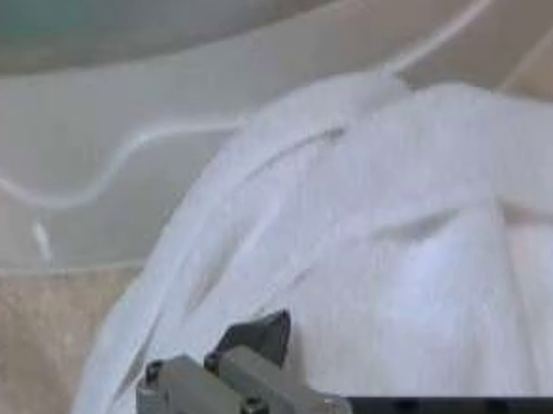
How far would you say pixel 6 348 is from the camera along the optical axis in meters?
0.541

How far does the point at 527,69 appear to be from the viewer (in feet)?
1.943

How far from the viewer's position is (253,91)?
48.6 centimetres

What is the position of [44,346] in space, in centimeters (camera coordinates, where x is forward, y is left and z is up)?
(53.4, 17.6, -7.9)

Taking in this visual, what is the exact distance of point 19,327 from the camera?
21.55 inches

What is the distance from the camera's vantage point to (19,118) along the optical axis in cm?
49.7

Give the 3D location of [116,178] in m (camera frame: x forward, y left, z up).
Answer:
(0.512, 0.121, 0.019)

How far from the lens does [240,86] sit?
0.483 meters

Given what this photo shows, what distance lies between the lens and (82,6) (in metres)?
0.451

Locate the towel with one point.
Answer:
[438, 210]

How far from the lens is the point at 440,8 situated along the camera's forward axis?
0.522m
